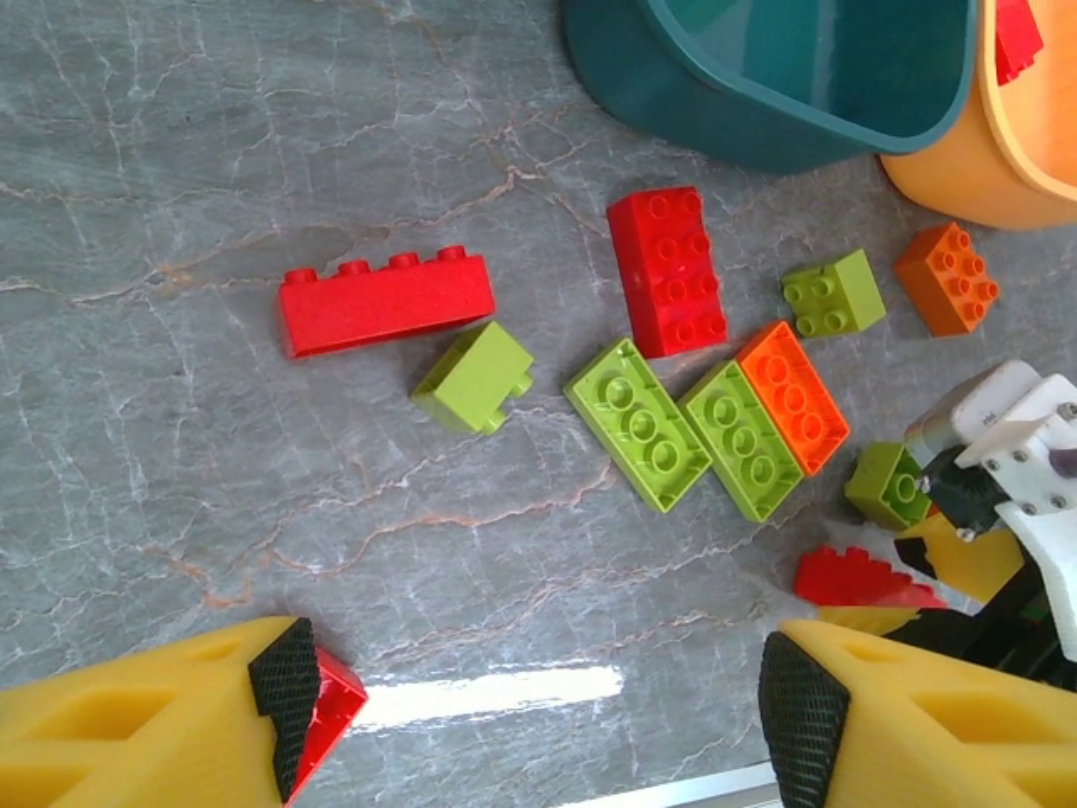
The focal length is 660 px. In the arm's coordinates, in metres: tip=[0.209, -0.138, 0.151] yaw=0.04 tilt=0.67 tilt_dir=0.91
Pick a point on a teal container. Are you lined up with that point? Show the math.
Teal container: pixel (862, 58)
Spot straight below the gripper: (350, 526)
Offset right in the picture ≈ 0.221 m
Offset up in the picture ≈ 0.198 m
Picture right, in the arm's axes = (cos(yaw), sin(yaw)) = (cos(0.04), sin(0.04)) = (0.999, 0.040)
Picture up, in the arm's axes = (-sin(yaw), cos(yaw)) = (-0.040, 0.999)
Move = offset right * picture right + offset up * picture up = 0.221 * (0.999, 0.040) + 0.198 * (-0.040, 0.999) = (0.213, 0.207) m
New position = tip + move = (0.209, -0.138) + (0.213, 0.207) = (0.422, 0.069) m
Distance to move = sqrt(0.213^2 + 0.207^2) = 0.297 m
Lined up (within 0.02 m)? 0.297 >= 0.02, so no
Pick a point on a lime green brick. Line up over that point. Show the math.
Lime green brick: pixel (618, 394)
Spot straight below the gripper: (350, 526)
Offset right in the picture ≈ 0.101 m
Offset up in the picture ≈ 0.045 m
Picture right, in the arm's axes = (cos(yaw), sin(yaw)) = (cos(0.04), sin(0.04)) = (0.999, 0.040)
Picture up, in the arm's axes = (-sin(yaw), cos(yaw)) = (-0.040, 0.999)
Move = offset right * picture right + offset up * picture up = 0.101 * (0.999, 0.040) + 0.045 * (-0.040, 0.999) = (0.099, 0.049) m
New position = tip + move = (0.209, -0.138) + (0.099, 0.049) = (0.308, -0.089) m
Distance to move = sqrt(0.099^2 + 0.049^2) = 0.110 m
Lined up before the move (within 0.02 m)? 0.110 >= 0.02, so no
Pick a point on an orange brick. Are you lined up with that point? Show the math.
Orange brick: pixel (939, 270)
Spot straight below the gripper: (350, 526)
Offset right in the picture ≈ 0.278 m
Offset up in the picture ≈ 0.108 m
Picture right, in the arm's axes = (cos(yaw), sin(yaw)) = (cos(0.04), sin(0.04)) = (0.999, 0.040)
Picture up, in the arm's axes = (-sin(yaw), cos(yaw)) = (-0.040, 0.999)
Move = offset right * picture right + offset up * picture up = 0.278 * (0.999, 0.040) + 0.108 * (-0.040, 0.999) = (0.273, 0.119) m
New position = tip + move = (0.209, -0.138) + (0.273, 0.119) = (0.482, -0.019) m
Distance to move = sqrt(0.273^2 + 0.119^2) = 0.298 m
Lined up (within 0.02 m)? 0.298 >= 0.02, so no
